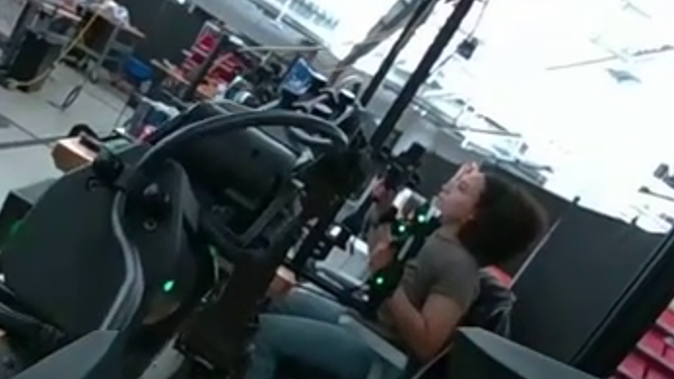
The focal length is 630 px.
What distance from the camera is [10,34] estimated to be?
511.9 cm

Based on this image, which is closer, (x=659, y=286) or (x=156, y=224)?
(x=156, y=224)

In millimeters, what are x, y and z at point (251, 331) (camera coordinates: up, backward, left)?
(-156, -676, 95)

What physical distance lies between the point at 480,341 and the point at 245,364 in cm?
62.2

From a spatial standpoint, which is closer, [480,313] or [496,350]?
[496,350]

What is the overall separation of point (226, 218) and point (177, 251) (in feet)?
0.218

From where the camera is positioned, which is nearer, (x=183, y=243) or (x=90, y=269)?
(x=90, y=269)

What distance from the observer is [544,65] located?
494.7 cm

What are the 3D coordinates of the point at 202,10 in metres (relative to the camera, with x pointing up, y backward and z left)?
(1.511, -5.384, 1.155)

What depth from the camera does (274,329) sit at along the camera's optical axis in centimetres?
190.7

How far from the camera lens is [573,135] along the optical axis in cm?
497.4

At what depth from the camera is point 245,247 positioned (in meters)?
0.295

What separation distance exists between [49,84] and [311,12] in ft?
7.894

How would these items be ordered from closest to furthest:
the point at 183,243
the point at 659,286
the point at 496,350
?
the point at 496,350, the point at 183,243, the point at 659,286

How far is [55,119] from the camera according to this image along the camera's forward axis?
5051 millimetres

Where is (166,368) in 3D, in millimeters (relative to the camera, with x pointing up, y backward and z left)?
(-228, -766, 218)

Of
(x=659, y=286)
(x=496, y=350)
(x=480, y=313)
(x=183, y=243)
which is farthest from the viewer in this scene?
(x=480, y=313)

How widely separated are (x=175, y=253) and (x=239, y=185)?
0.084 metres

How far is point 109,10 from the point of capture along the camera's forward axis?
5.238 meters

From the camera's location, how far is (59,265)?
222mm

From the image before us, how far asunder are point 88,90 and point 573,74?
392.3 cm

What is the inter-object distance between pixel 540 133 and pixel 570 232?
102.3 cm

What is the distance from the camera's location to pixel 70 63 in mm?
5427
